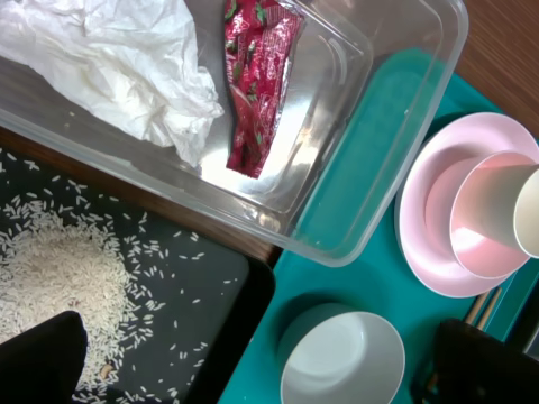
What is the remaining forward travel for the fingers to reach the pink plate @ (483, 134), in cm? 28.6cm
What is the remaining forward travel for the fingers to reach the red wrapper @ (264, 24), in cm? 21.5cm
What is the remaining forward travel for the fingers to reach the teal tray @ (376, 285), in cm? 22.1cm
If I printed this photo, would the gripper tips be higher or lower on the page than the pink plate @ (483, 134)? lower
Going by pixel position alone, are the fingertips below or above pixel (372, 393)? above
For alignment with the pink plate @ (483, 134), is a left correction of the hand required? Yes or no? no
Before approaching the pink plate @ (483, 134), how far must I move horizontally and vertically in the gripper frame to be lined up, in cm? 22.2cm to the right; 2.5cm down
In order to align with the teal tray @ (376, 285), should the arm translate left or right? right
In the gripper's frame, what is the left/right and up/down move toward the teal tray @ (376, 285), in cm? 11.6cm to the right; 16.3cm down
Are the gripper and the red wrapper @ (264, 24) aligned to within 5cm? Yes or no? no
